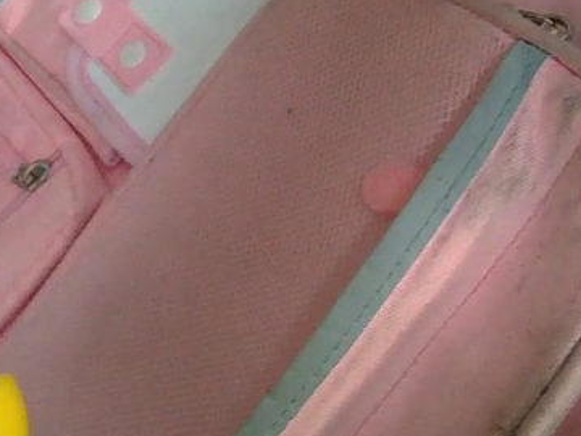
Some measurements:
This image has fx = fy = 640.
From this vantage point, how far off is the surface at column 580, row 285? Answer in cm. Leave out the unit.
13.6
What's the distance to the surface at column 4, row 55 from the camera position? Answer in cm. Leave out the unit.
27.4
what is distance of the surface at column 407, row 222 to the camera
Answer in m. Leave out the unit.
0.153
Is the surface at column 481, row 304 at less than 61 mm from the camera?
No.
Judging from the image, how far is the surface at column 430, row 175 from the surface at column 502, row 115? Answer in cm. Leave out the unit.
2.3
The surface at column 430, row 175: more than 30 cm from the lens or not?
No.
